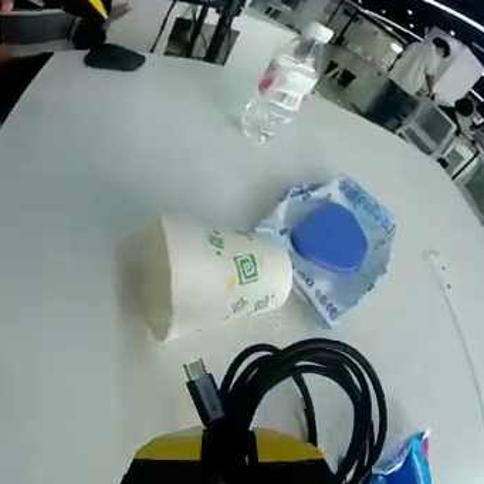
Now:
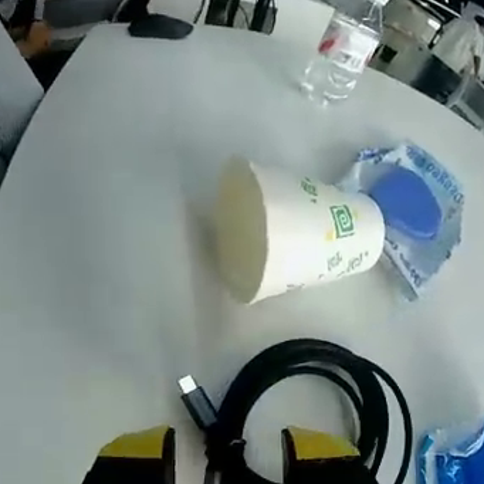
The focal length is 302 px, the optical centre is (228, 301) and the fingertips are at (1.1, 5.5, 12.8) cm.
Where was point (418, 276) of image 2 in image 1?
[334, 310]
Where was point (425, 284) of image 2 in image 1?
[341, 317]
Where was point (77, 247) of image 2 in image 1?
[23, 286]
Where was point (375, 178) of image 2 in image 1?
[302, 214]
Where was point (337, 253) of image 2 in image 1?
[241, 297]
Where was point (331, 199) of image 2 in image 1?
[237, 249]
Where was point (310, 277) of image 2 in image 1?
[215, 320]
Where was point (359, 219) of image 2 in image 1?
[264, 265]
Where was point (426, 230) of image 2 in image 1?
[349, 264]
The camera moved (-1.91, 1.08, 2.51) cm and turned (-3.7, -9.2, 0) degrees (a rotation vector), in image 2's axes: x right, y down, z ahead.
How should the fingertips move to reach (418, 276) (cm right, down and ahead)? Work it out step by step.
Match in image 1: (334, 310)
Lens distortion: too large to triangulate
Depth by eye ≈ 19.2 cm
Right of the camera ≈ 14.1 cm
Down from the camera ≈ -1.8 cm
From the fingertips = (right, down, depth) − fingertips = (14.1, -1.8, 19.2) − (1.1, 5.5, 12.8) = (13.0, -7.3, 6.4) cm
Would closing now pinch that exact spot? no
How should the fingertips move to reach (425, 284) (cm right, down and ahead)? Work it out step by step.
Match in image 1: (341, 317)
Lens distortion: too large to triangulate
Depth by eye ≈ 19.1 cm
Right of the camera ≈ 14.7 cm
Down from the camera ≈ -1.3 cm
From the fingertips = (right, down, depth) − fingertips = (14.7, -1.3, 19.1) − (1.1, 5.5, 12.8) = (13.6, -6.8, 6.3) cm
Would closing now pinch that exact spot? no
